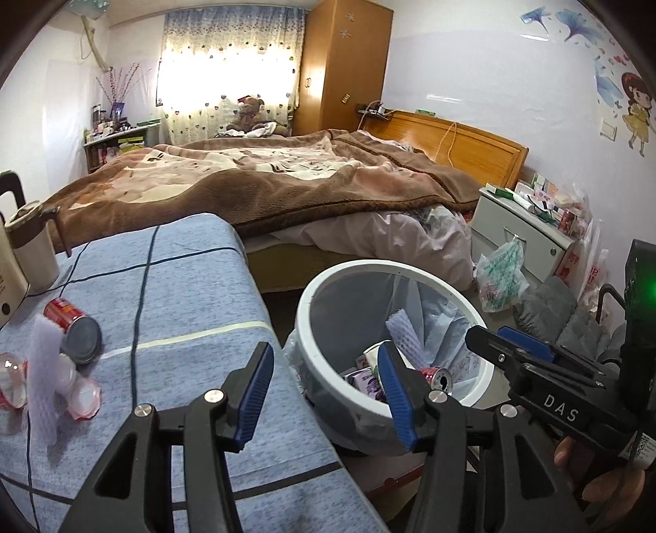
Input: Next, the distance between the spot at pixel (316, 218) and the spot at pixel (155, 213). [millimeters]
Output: approximately 394 mm
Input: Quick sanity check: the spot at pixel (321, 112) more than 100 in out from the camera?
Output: no
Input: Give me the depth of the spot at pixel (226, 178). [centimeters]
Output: approximately 56.1 cm
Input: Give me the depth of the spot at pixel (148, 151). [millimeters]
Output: approximately 1206 mm
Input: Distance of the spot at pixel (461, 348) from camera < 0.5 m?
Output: yes
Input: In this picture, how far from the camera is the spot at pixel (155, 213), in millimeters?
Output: approximately 477 mm
